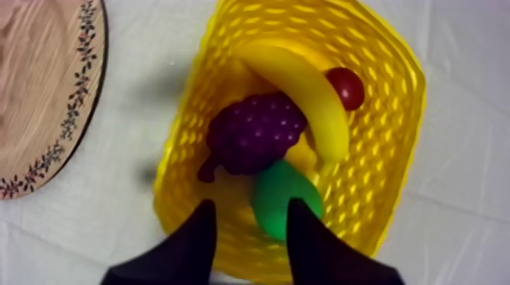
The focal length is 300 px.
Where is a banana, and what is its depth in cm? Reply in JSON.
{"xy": [307, 95], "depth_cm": 24.5}
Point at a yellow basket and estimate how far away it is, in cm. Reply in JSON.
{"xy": [398, 136], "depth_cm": 23.4}
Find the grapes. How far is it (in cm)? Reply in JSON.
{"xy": [254, 132], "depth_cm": 24.1}
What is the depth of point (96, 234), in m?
0.265
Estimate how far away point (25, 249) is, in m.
0.249
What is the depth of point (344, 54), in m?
0.271
